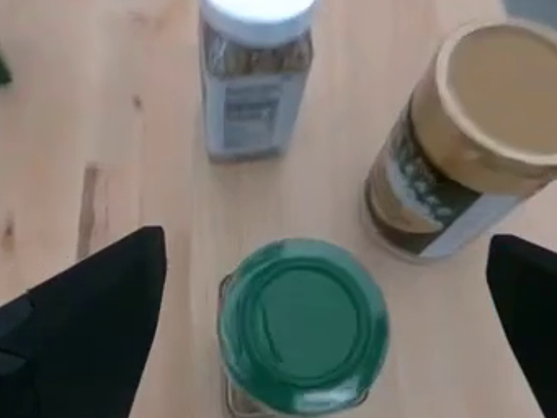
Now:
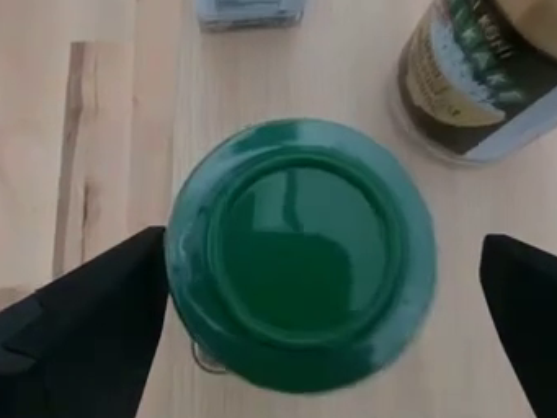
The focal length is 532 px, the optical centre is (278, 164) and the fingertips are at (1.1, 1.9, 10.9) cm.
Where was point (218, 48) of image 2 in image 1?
[222, 174]
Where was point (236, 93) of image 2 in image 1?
[239, 211]
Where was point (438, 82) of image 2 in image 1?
[393, 200]
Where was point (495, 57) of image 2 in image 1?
[429, 185]
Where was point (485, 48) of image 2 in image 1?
[422, 179]
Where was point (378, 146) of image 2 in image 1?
[351, 256]
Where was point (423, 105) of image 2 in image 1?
[384, 216]
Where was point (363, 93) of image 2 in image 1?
[339, 205]
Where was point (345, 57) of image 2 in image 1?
[323, 179]
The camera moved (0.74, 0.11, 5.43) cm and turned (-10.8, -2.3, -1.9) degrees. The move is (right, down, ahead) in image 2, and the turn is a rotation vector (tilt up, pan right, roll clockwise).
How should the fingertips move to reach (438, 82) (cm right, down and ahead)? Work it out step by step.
In image 1: (393, 200)
Lens distortion: small
Without the rotation = (393, 200) rotated by (10.8, 2.3, 1.9) degrees = (417, 103)
Shift in x = 417 - 438 = -21 px
Pixels from centre = 417 - 278 = 139 px
Depth = (focal length * move right - pixels from centre * move ahead) / shift = (532 * 0.74 - 139 * 5.43) / (-21) = (393.68 - 754.77) / (-21) = -361.09 / (-21) = 17.2 cm
Right of the camera = (x - centre x) * depth / focal length = (438 - 278) * 17.2 / 532 = 5.2 cm
Down from the camera = (y - centre y) * depth / focal length = (82 - 164) * 17.2 / 532 = -2.7 cm
From the fingertips = (right, down, depth) - fingertips = (5.2, -2.7, 17.2) - (1.1, 1.9, 10.9) = (4.1, -4.6, 6.3) cm
Between the fingers? no
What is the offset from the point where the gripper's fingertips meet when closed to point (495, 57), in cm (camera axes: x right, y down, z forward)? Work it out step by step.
In image 1: (429, 185)
Lens distortion: small
Without the rotation = (429, 185) rotated by (10.8, 2.3, 1.9) degrees = (455, 89)
Shift in x = 455 - 495 = -40 px
Pixels from centre = 455 - 278 = 177 px
Depth = (focal length * move right - pixels from centre * move ahead) / shift = (532 * 0.74 - 177 * 5.43) / (-40) = (393.68 - 961.11) / (-40) = -567.43 / (-40) = 14.2 cm
Right of the camera = (x - centre x) * depth / focal length = (495 - 278) * 14.2 / 532 = 5.8 cm
Down from the camera = (y - centre y) * depth / focal length = (57 - 164) * 14.2 / 532 = -2.9 cm
From the fingertips = (right, down, depth) - fingertips = (5.8, -2.9, 14.2) - (1.1, 1.9, 10.9) = (4.7, -4.8, 3.3) cm
Between the fingers? no
